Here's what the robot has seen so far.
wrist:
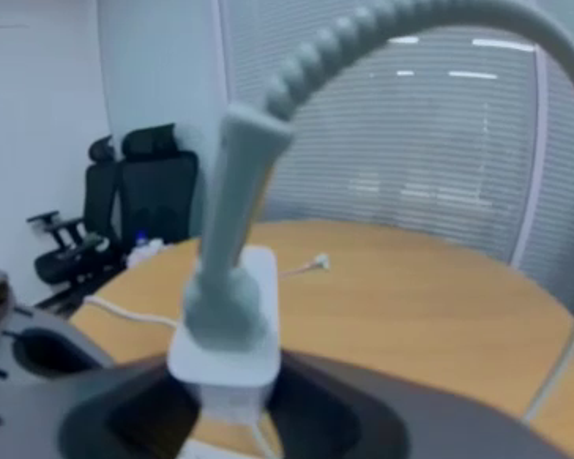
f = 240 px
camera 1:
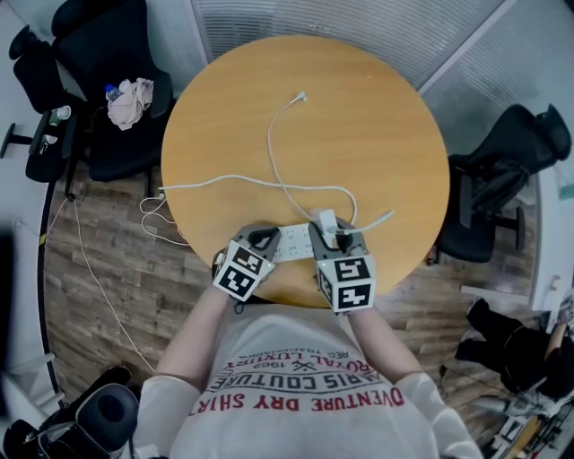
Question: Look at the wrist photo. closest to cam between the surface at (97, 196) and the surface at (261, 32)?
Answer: The surface at (261, 32)

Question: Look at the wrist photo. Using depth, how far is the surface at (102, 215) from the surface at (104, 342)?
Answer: ~1302 mm

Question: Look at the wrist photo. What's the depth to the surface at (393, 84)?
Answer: ~642 mm

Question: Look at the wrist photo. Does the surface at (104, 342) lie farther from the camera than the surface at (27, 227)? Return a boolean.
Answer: False

